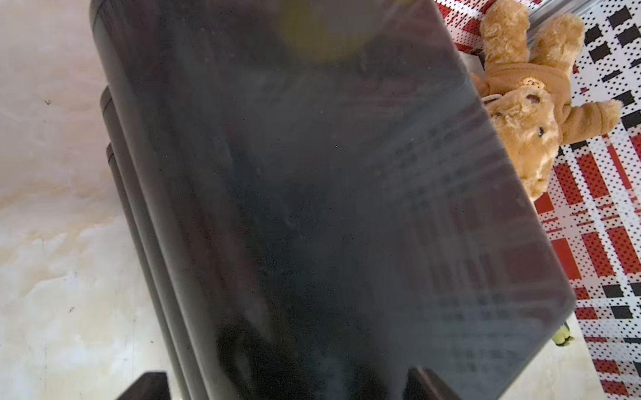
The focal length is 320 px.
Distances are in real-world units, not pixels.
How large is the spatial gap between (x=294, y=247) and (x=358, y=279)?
0.026 meters

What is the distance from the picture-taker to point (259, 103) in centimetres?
11.8

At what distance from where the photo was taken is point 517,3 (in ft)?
1.750

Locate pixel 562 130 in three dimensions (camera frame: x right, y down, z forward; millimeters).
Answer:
(327, -89, 480)

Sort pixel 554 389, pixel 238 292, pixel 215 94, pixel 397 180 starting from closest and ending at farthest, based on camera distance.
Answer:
pixel 238 292, pixel 215 94, pixel 397 180, pixel 554 389

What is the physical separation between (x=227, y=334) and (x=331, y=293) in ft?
0.117

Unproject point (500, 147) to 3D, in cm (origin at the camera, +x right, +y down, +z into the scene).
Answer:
(10.1, -2.8, 19.6)

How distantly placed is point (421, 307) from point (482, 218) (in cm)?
6.6

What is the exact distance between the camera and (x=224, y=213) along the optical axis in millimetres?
97

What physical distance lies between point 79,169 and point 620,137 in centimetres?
71.8

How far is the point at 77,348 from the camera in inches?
7.78

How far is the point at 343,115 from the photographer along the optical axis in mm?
139

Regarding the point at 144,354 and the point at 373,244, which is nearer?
the point at 373,244

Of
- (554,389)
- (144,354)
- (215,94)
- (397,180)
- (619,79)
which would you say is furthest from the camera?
(619,79)

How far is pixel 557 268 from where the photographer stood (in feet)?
0.615

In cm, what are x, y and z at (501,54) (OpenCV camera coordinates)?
(27.9, -21.3, 54.0)

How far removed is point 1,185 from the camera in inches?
7.88

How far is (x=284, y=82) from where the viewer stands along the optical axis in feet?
0.418

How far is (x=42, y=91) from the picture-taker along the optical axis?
23.1 centimetres

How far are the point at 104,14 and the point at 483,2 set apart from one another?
0.591 metres

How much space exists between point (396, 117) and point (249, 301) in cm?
10.8

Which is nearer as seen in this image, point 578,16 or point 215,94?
point 215,94

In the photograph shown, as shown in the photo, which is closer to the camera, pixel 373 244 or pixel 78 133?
pixel 373 244
